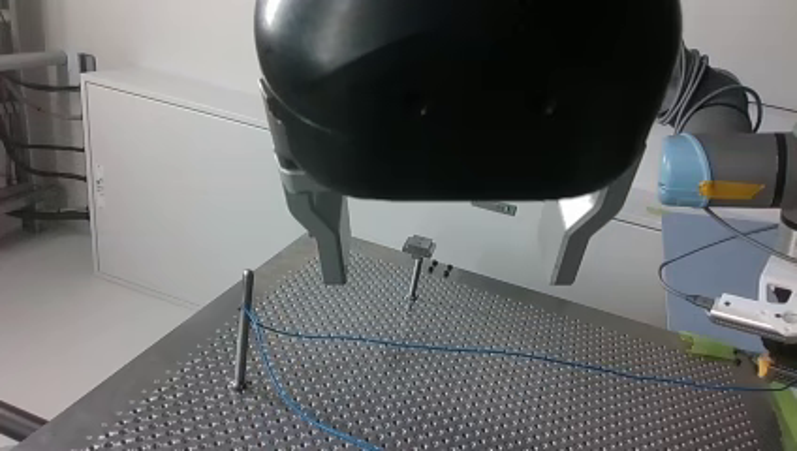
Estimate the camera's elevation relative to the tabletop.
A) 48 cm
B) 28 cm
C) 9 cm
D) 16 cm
A
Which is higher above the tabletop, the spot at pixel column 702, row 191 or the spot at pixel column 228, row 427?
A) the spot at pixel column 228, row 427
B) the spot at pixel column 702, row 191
B
